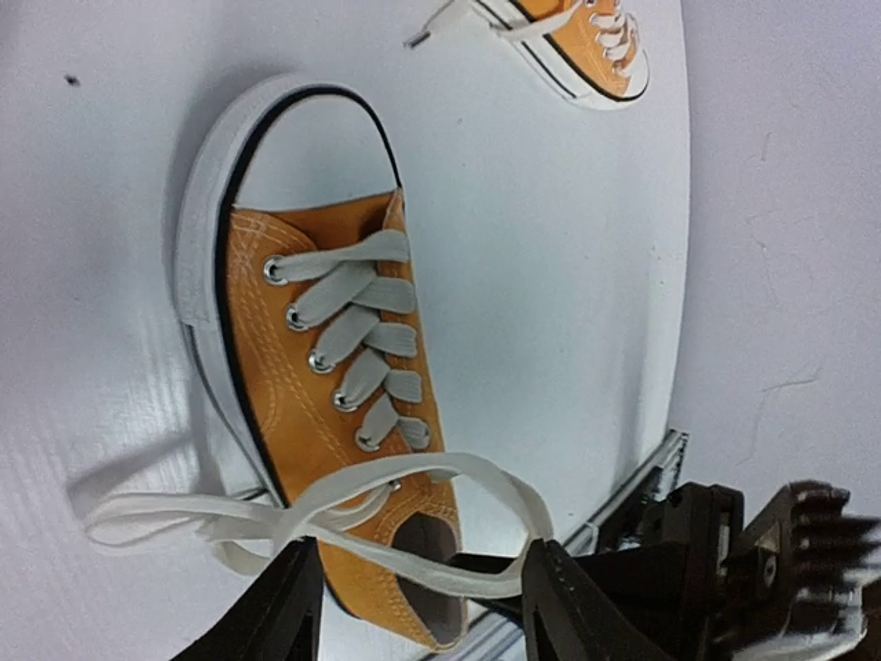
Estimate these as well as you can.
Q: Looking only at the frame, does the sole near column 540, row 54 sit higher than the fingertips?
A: Yes.
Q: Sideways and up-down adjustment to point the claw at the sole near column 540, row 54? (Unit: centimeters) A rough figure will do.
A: About 7 cm right and 13 cm up.
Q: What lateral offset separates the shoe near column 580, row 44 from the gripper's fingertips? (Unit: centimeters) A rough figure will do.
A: It's 10 cm right.
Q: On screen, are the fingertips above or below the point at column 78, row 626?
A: The fingertips appear above the point at column 78, row 626 in the image.
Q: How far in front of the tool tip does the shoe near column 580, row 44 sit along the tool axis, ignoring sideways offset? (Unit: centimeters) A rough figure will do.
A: About 24 cm along the axis.
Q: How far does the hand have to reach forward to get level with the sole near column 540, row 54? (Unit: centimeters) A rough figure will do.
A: About 24 cm, forward only.
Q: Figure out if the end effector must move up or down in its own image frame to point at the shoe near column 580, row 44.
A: It has to go up to point at the shoe near column 580, row 44.
